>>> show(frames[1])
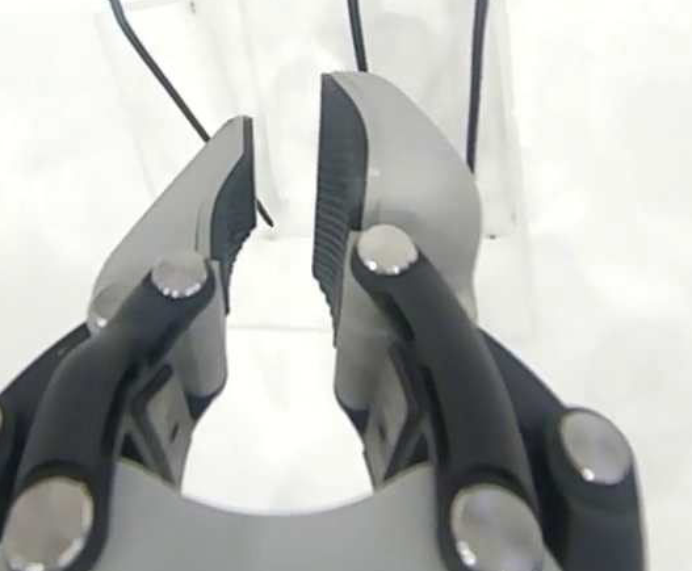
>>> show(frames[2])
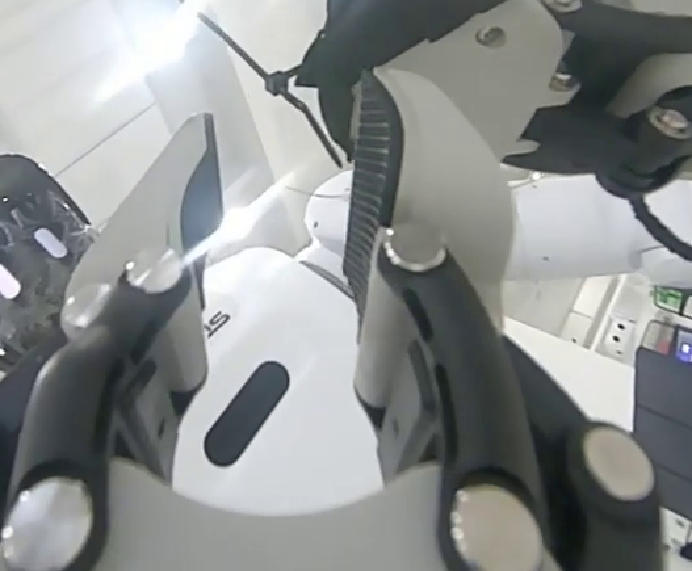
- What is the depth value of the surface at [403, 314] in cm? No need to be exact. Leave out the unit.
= 8
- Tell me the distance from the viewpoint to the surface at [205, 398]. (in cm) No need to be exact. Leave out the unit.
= 40
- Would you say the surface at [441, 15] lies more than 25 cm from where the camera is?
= no
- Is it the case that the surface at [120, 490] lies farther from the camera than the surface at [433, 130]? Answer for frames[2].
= no
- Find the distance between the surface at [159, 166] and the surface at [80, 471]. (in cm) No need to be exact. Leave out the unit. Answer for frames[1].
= 14
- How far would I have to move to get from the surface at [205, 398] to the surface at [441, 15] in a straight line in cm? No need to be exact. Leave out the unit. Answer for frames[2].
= 33
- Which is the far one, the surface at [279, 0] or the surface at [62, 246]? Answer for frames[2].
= surface at [279, 0]
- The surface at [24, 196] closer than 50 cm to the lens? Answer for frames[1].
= yes
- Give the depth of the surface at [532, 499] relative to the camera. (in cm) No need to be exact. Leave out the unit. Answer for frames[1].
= 8
